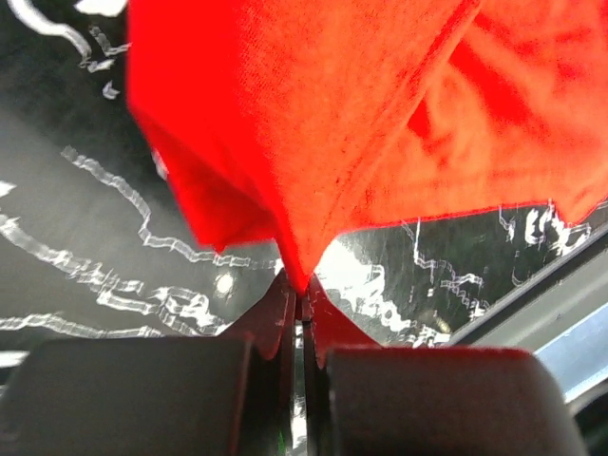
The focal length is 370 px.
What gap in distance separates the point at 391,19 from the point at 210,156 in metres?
0.068

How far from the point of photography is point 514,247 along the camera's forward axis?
9.66 inches

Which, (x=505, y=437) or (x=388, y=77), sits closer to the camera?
(x=505, y=437)

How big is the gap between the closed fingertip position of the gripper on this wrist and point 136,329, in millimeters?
78

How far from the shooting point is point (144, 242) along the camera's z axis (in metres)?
0.137

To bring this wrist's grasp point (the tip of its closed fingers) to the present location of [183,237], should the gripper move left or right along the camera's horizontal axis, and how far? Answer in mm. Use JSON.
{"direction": "left", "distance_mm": 45}

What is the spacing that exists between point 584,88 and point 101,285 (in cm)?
21.1

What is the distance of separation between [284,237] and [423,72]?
0.070m

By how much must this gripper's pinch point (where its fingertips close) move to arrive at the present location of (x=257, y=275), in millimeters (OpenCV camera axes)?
(-20, 1, 21)

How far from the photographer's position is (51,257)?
127mm

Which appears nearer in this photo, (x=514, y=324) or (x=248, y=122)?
(x=248, y=122)

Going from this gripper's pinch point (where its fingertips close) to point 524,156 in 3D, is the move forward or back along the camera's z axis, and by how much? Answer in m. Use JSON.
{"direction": "forward", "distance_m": 0.024}

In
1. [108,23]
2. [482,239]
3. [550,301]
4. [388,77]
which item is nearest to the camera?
[108,23]

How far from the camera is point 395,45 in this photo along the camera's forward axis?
11.3cm

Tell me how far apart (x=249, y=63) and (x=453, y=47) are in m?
0.067

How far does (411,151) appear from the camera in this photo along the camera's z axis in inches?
5.92

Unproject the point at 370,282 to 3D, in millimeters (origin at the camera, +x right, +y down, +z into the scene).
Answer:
(37, 29, 208)

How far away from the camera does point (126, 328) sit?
16.1 centimetres

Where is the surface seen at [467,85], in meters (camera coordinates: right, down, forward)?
(0.061, -0.055, 0.139)

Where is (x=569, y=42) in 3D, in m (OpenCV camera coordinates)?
(0.103, -0.073, 0.142)

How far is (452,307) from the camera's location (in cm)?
26.7

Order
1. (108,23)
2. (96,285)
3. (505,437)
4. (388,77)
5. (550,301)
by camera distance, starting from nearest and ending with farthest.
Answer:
1. (505,437)
2. (108,23)
3. (388,77)
4. (96,285)
5. (550,301)

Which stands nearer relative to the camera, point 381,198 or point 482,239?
point 381,198

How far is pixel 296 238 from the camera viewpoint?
0.120 metres

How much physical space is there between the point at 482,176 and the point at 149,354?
17.7 cm

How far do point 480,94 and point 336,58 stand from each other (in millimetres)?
68

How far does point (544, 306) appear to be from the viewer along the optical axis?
33.0 centimetres
